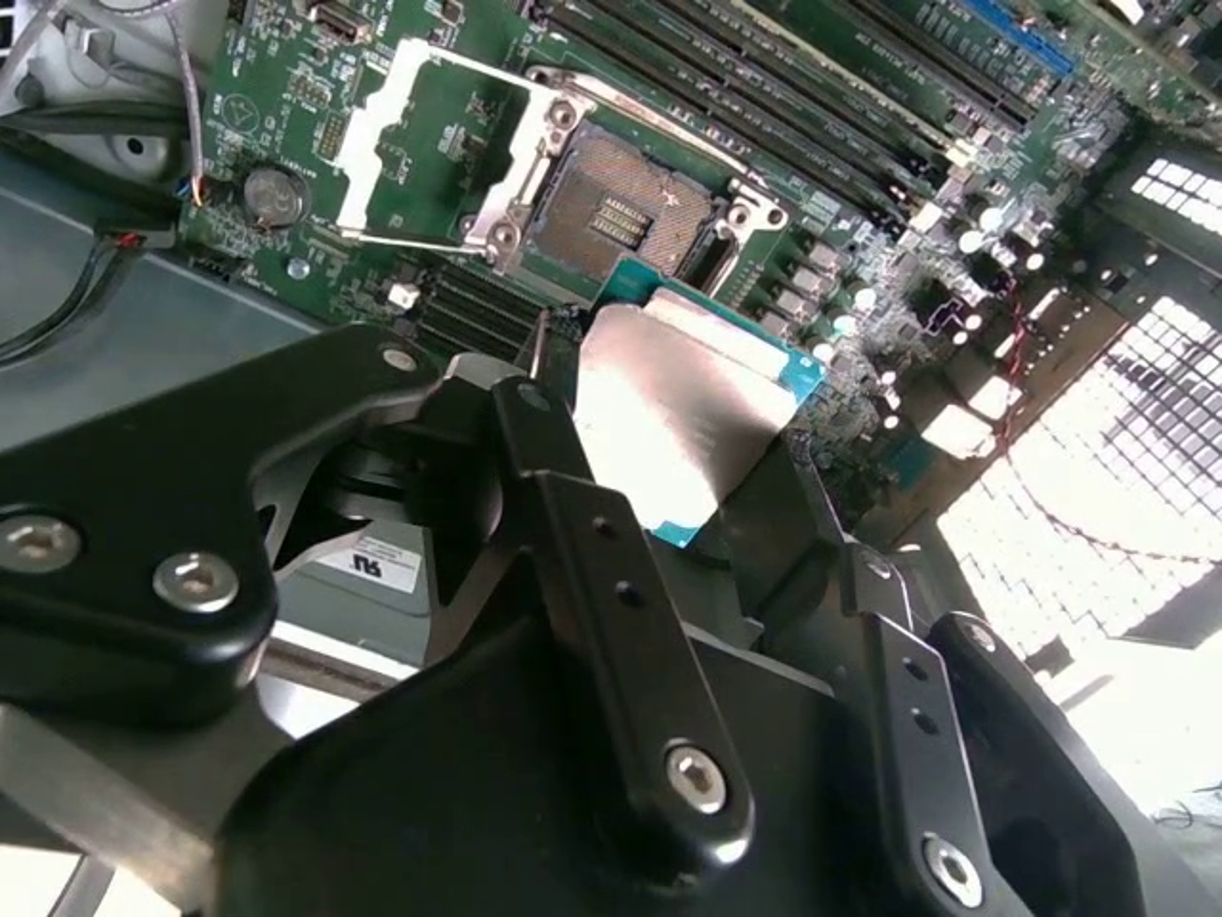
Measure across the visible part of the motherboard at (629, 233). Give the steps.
Real span ≈ 32.0 cm
Edge pixels: (184, 233), (1053, 233)
Span in pixels = 1053 − 184 = 869 px
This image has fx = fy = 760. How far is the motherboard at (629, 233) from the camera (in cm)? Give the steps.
Depth = focal length × real span / span in pixels = 760 × 32.0 / 869 = 28.0 cm
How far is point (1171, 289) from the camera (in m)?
0.245
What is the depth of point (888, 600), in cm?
11.3
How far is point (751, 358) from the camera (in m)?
0.143
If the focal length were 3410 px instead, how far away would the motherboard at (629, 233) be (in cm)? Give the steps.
Depth = focal length × real span / span in pixels = 3410 × 32.0 / 869 = 125.6 cm
